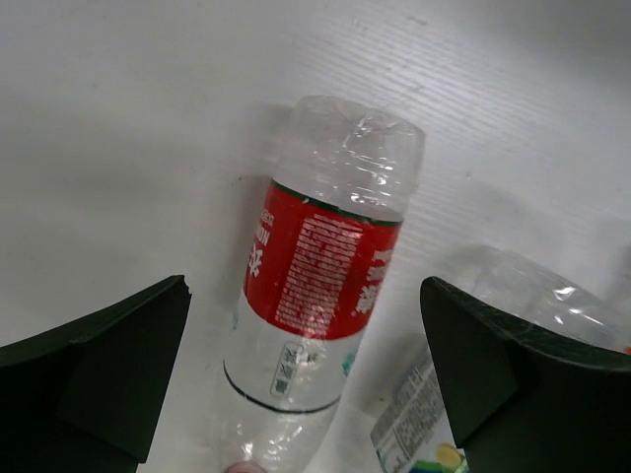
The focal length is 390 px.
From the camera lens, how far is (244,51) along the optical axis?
179 millimetres

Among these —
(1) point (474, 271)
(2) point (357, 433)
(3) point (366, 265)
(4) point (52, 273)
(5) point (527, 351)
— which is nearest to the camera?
(5) point (527, 351)

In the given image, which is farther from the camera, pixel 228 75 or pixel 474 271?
pixel 474 271

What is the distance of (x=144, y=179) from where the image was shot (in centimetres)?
19.0

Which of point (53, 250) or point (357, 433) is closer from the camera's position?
point (53, 250)

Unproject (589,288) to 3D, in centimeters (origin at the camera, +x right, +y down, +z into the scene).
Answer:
(17.2, 2.9, 24.3)

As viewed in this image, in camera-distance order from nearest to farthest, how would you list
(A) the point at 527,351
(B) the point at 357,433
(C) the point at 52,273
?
(A) the point at 527,351, (C) the point at 52,273, (B) the point at 357,433

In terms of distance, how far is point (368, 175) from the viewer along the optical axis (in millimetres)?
151

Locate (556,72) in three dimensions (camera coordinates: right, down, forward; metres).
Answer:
(0.125, -0.089, 0.201)

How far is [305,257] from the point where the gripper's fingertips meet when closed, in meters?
0.011

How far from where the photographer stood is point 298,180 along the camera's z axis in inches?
5.81

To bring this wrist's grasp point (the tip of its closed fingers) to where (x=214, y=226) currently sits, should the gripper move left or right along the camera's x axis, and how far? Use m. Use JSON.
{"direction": "left", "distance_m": 0.048}

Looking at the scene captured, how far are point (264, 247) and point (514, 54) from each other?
0.161 meters

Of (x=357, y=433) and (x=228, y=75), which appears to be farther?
(x=357, y=433)

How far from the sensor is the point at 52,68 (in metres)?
0.171

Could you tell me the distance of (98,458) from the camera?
0.090 m

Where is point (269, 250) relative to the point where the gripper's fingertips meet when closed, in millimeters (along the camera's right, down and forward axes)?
(-13, -13, 4)

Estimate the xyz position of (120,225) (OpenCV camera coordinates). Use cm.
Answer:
(-10.0, -0.9, 19.5)

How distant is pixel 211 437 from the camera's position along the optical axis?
0.781 ft

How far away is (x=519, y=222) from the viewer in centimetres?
22.3

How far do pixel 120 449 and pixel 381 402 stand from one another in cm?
18.1

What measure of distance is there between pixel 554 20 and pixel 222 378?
24.1 centimetres

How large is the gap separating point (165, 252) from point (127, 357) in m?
0.106

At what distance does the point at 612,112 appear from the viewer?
21.1 cm

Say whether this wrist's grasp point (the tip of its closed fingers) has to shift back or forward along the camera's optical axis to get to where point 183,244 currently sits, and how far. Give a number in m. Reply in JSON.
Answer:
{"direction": "forward", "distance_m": 0.052}

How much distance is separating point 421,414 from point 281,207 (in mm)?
133

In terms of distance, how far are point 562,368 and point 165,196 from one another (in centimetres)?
18.1
